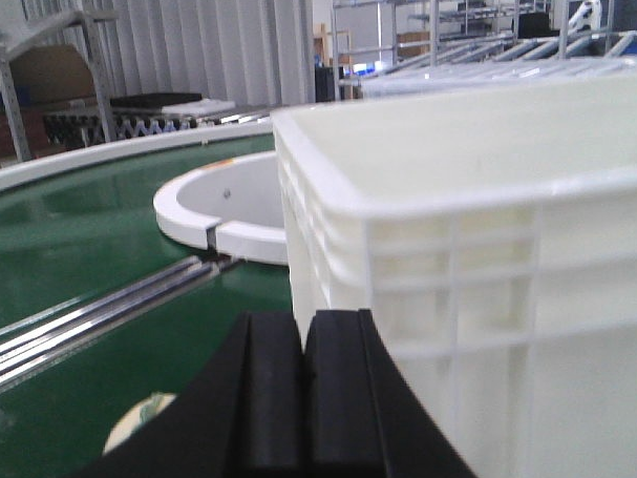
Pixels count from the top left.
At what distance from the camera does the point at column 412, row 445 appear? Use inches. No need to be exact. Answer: Approx. 3 inches
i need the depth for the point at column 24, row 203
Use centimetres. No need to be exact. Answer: Approx. 111 centimetres
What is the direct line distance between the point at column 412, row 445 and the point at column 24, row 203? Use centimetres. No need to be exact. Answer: Approx. 122 centimetres
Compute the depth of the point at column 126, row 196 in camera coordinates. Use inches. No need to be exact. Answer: Approx. 43 inches
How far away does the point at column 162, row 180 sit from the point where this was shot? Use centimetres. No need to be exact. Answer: Approx. 121 centimetres
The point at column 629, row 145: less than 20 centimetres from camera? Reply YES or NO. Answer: NO
